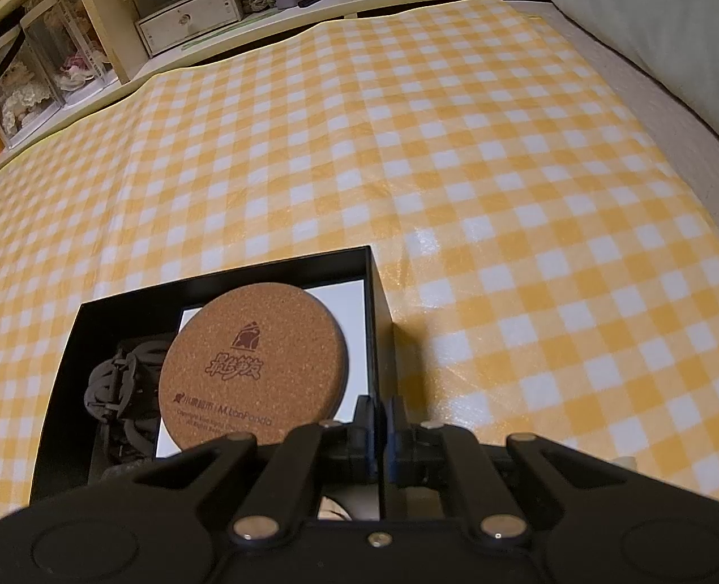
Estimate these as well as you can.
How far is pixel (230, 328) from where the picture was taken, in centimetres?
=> 20.1 centimetres
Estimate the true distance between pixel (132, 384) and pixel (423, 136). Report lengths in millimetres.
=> 283 millimetres
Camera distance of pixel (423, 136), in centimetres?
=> 33.2 centimetres
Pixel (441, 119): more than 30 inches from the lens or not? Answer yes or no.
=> No
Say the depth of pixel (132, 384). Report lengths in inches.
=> 8.0 inches
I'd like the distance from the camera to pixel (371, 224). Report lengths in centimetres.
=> 29.1 centimetres
